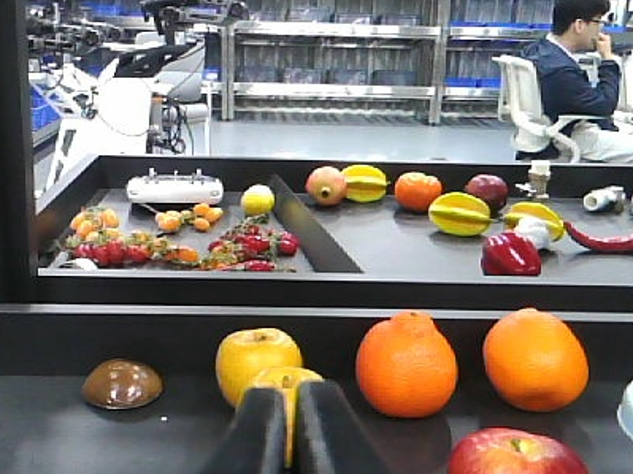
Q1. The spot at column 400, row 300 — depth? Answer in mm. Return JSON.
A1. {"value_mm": 924}

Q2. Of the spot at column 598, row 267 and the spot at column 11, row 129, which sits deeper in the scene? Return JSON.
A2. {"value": "spot at column 598, row 267"}

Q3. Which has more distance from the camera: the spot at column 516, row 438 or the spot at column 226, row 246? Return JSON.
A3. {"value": "spot at column 226, row 246"}

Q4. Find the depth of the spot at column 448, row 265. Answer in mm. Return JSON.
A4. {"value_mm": 1199}

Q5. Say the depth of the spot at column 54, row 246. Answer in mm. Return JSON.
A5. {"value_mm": 1190}

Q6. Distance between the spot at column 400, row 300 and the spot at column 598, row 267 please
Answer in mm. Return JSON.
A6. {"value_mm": 449}

